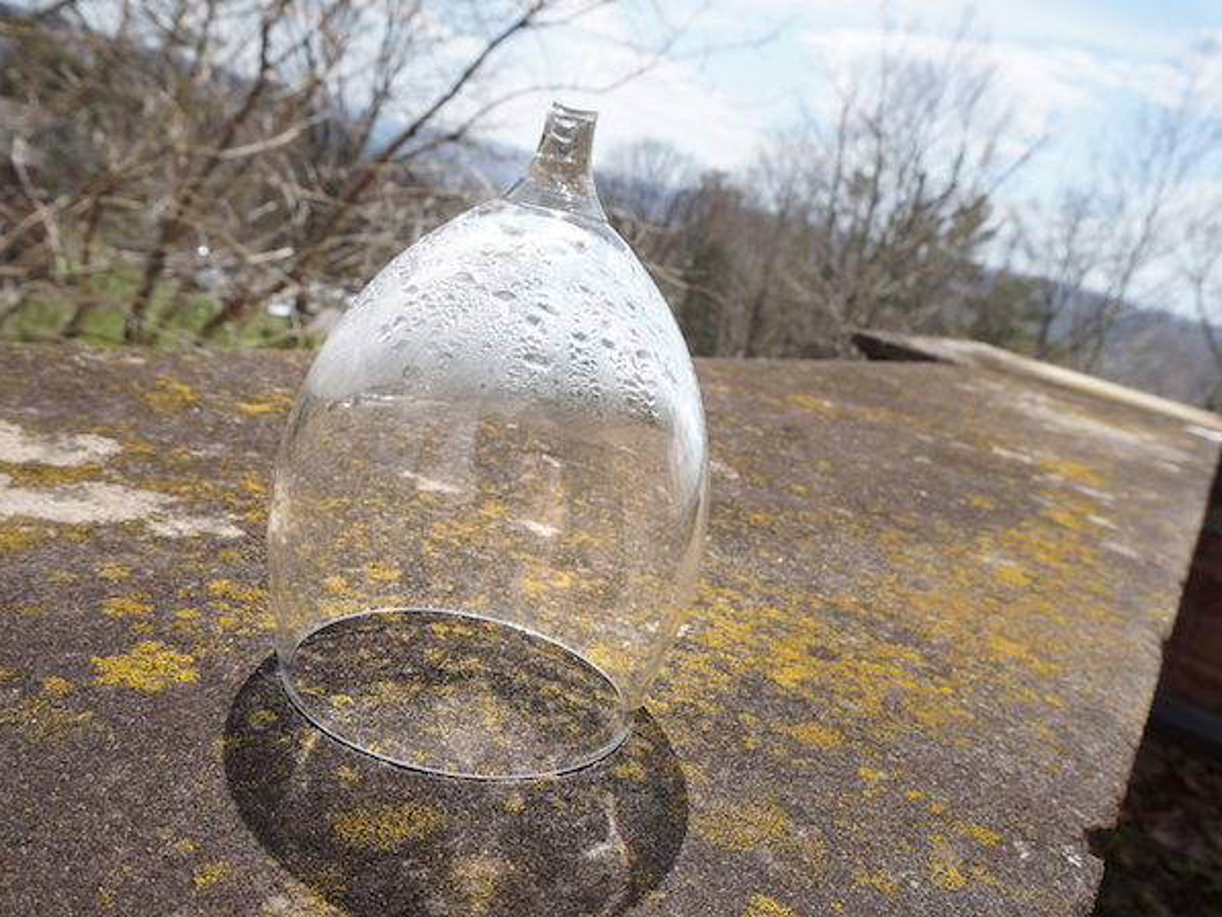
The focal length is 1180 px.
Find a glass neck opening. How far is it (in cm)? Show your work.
Position in the image: (561, 166)
Opposite edges: (555, 209), (572, 109)
Apparent size = √((572 − 555)² + (209 − 109)²) = 101 px
Real size ≈ 2.0 cm
Distance = focal length × real size / apparent size = 1180 × 2.0 / 101 = 23.4 cm
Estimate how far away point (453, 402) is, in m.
0.241
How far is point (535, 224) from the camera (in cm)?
23.0
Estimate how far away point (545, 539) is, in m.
0.260
